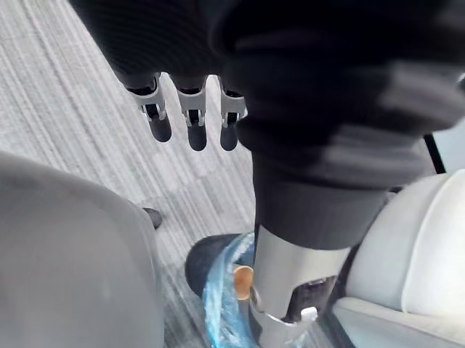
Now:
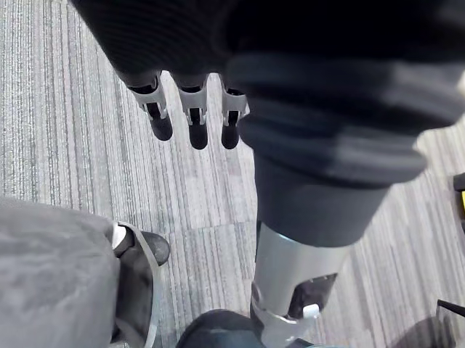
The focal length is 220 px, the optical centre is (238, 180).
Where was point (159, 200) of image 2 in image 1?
[139, 178]
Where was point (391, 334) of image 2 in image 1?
hidden
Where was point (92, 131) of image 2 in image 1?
[67, 142]
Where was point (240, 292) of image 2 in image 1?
[218, 223]
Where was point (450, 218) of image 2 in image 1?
hidden
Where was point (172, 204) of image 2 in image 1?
[150, 179]
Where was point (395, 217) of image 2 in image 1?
hidden
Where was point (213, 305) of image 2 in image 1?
[202, 236]
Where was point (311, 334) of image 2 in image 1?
hidden
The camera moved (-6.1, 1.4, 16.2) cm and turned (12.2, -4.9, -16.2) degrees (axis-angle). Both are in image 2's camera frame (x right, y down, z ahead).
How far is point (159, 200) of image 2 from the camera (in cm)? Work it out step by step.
Match in image 1: (139, 178)
Lens distortion: small
Corrected for the turn = (139, 178) rotated by (-12.2, 4.9, 16.2) degrees = (158, 200)
Disparity in x = 158 - 159 = -1 px, too small to triangulate
Estimated depth: about 43.5 cm
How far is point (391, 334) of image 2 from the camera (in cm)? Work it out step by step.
Match in image 1: hidden, so can't triangulate
Estimated depth: about 64.4 cm
